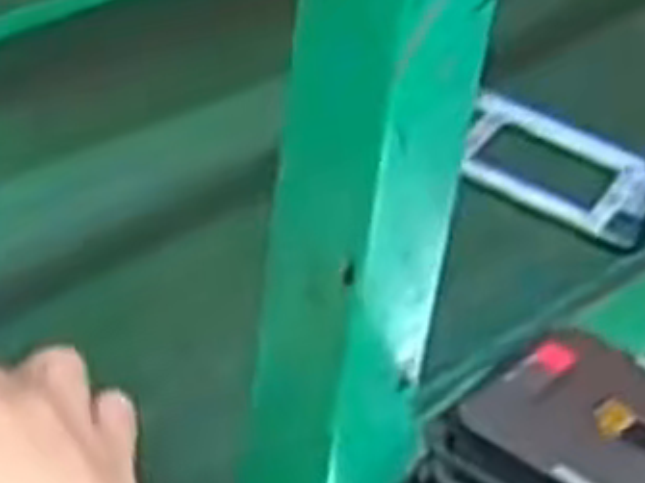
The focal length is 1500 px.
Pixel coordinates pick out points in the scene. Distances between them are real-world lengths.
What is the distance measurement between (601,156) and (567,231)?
0.217 feet

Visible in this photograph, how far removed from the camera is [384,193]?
440 mm

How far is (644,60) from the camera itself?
85.5 centimetres

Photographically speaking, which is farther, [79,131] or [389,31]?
[79,131]

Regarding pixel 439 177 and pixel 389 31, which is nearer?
pixel 389 31

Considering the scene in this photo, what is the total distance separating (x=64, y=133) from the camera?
0.747m

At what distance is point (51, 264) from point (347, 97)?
0.297m

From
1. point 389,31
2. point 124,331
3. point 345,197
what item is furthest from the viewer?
point 124,331

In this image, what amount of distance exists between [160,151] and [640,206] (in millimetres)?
248

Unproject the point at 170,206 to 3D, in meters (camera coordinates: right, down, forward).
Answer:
(-0.070, -0.016, 0.694)

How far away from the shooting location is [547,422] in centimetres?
54.1

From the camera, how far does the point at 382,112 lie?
16.45 inches

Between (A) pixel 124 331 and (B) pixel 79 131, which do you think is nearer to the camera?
(A) pixel 124 331

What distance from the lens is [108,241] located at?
2.256 feet

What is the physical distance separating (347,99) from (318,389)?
0.116 metres

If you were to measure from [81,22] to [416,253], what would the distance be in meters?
0.415

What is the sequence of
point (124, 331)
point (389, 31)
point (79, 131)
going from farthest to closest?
point (79, 131)
point (124, 331)
point (389, 31)

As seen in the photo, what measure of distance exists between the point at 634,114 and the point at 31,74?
32.3 centimetres

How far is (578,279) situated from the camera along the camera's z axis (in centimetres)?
74.6

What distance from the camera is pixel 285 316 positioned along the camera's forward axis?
491 millimetres

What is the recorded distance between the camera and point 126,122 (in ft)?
2.454

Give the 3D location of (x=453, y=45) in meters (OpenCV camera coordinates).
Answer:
(0.037, -0.055, 0.418)

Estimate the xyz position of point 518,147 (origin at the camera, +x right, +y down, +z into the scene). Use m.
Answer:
(0.108, -0.052, 0.826)
